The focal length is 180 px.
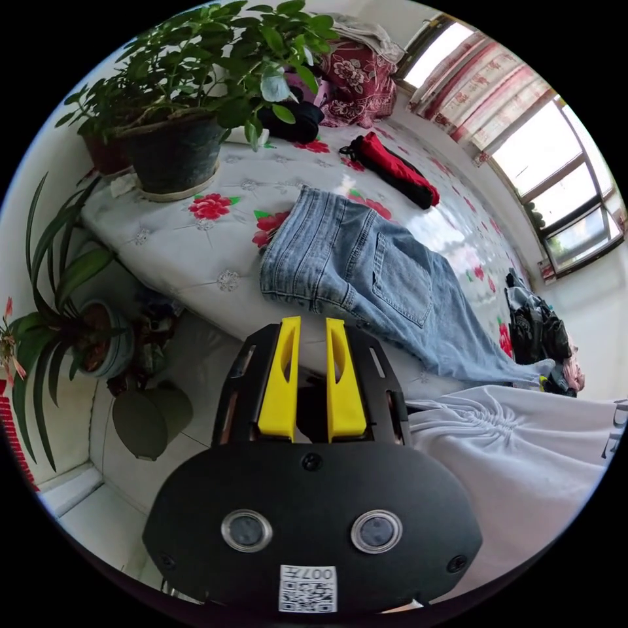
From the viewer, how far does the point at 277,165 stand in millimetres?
321

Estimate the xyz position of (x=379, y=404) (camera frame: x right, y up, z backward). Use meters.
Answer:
(0.026, -0.035, -0.069)

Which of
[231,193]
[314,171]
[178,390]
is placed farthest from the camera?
[178,390]

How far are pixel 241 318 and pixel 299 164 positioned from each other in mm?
384

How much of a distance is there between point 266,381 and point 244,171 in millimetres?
417

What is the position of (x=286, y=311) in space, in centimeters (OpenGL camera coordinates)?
(-3.9, 1.0, -24.0)

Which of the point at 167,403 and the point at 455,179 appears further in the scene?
the point at 455,179

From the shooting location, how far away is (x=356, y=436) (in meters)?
0.061

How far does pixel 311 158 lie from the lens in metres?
0.363

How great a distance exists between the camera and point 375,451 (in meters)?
0.048

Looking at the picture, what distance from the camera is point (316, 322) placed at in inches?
9.89

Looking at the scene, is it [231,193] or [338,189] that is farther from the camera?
[338,189]

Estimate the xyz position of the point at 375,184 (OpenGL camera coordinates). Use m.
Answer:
(0.165, 0.374, -0.414)

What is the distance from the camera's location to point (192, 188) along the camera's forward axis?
0.225 metres

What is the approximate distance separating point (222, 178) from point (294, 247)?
0.247 m

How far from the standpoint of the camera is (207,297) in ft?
0.726

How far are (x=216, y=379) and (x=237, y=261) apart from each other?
31.69 inches

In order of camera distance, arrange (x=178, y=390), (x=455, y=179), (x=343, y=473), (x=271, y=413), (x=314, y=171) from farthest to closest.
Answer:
(x=455, y=179)
(x=178, y=390)
(x=314, y=171)
(x=271, y=413)
(x=343, y=473)

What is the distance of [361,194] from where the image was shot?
373 millimetres

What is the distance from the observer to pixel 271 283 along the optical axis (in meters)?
0.221

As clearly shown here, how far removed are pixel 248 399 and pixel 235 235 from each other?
0.256m

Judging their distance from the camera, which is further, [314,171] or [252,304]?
[314,171]

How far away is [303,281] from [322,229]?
0.103m
